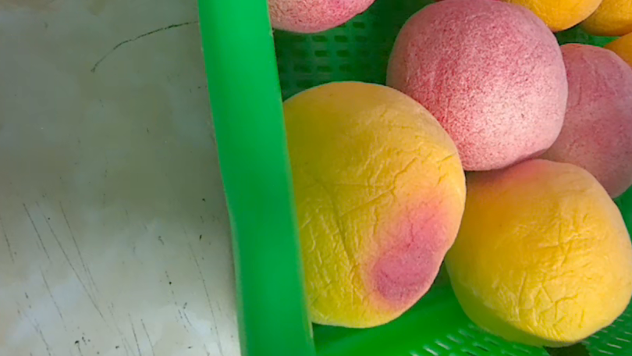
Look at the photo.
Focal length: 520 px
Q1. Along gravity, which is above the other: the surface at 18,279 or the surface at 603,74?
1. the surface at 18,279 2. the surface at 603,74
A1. 2.

